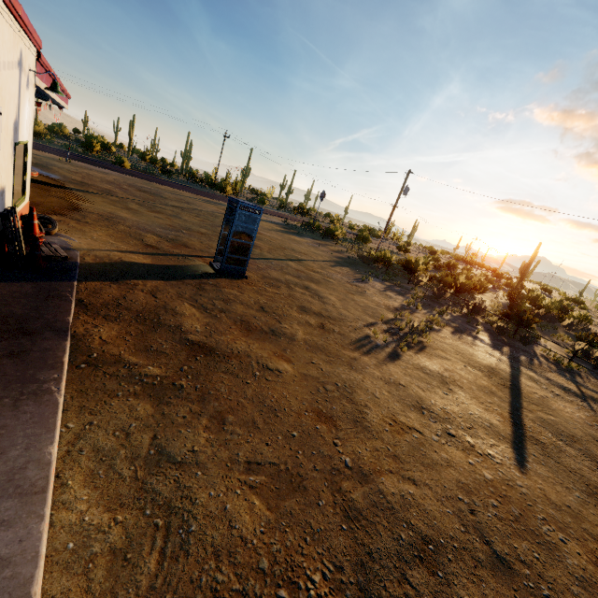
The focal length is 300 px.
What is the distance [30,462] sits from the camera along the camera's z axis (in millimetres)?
3125

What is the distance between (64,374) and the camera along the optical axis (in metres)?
4.37

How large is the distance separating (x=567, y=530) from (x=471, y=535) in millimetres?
2106

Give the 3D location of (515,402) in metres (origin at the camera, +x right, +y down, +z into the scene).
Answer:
(6.47, 3.09, 8.95)

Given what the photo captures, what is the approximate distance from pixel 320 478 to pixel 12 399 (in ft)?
13.4

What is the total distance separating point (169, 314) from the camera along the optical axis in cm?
705

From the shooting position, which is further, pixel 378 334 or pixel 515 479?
pixel 378 334

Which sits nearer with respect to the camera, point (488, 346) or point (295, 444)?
point (295, 444)

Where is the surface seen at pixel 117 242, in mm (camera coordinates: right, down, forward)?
(-6486, -2018, 10672)

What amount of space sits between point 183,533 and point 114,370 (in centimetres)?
285

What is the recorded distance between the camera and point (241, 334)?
24.1 ft

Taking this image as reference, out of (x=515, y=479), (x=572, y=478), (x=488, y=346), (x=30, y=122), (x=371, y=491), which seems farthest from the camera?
(x=488, y=346)

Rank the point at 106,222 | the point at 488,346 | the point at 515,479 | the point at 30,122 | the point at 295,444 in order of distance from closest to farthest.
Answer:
the point at 295,444, the point at 515,479, the point at 30,122, the point at 106,222, the point at 488,346

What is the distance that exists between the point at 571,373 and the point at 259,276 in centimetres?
1538

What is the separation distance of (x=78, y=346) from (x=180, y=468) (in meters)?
2.99

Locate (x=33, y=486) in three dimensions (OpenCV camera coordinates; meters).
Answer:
(-2.61, 1.84, 2.93)

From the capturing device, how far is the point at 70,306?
6.00m

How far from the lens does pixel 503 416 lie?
780cm

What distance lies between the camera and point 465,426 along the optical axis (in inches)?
265

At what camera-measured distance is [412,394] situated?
7.21m

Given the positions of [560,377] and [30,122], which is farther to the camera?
[560,377]

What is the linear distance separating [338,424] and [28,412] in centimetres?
440

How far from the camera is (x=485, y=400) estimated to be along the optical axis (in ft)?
27.5
